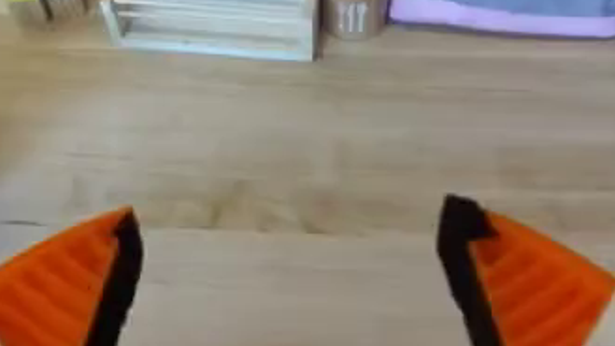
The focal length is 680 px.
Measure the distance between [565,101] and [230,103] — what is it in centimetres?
29.1

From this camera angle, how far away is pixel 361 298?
497mm

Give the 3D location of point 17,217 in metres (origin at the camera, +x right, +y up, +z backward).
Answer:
(-0.231, -0.036, -0.534)

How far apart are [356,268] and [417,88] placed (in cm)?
18.8

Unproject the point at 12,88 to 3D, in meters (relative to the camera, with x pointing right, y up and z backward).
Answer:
(-0.270, 0.077, -0.612)

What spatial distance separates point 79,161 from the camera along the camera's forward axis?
0.57 metres

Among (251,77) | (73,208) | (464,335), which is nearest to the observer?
(464,335)

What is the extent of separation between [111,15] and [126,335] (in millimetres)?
291

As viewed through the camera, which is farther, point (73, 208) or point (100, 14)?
point (100, 14)

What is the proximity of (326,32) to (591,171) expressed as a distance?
264 millimetres

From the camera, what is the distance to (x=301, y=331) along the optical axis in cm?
48.2

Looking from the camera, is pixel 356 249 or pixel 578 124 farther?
pixel 578 124

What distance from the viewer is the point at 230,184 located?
0.55m

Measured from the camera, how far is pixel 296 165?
0.56 metres

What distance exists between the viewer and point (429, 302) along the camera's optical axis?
1.628 ft

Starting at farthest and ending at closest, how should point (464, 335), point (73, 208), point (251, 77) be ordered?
point (251, 77), point (73, 208), point (464, 335)

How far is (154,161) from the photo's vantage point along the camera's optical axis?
0.57 meters

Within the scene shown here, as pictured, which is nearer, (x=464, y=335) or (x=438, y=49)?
(x=464, y=335)

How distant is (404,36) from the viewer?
649mm

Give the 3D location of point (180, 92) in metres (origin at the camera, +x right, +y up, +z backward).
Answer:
(-0.114, 0.072, -0.609)

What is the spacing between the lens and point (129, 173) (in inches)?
22.00

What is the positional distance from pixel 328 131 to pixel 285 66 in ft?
0.28

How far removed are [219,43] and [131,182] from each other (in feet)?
0.53
